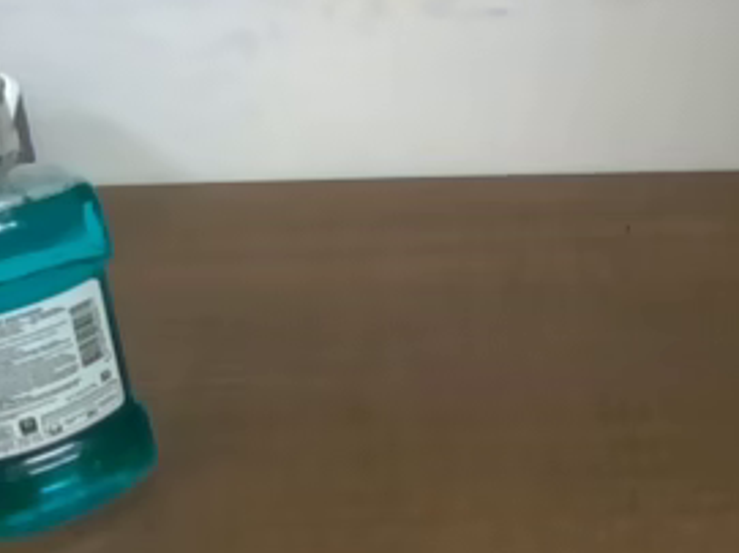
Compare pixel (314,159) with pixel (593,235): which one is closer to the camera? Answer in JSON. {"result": "pixel (593,235)"}
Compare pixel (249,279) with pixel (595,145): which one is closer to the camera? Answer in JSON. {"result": "pixel (249,279)"}
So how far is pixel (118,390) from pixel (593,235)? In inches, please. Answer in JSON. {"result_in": 12.6}
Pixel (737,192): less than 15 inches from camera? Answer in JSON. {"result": false}
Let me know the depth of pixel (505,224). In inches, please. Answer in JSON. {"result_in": 22.3}
